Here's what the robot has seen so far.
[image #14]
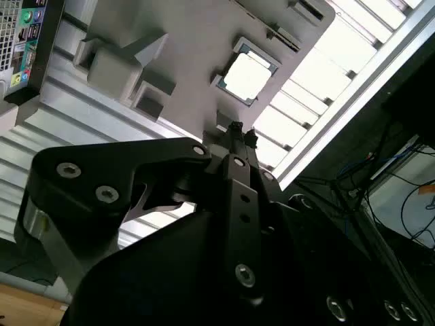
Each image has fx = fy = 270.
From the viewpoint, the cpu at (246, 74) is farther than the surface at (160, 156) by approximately 202 millimetres.
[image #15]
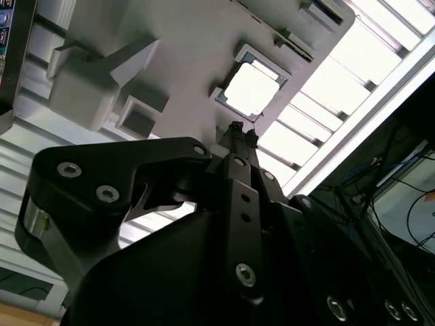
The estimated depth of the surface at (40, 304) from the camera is 808 millimetres.
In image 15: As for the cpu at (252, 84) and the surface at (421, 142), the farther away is the surface at (421, 142).
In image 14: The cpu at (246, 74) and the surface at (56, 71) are 228 millimetres apart.
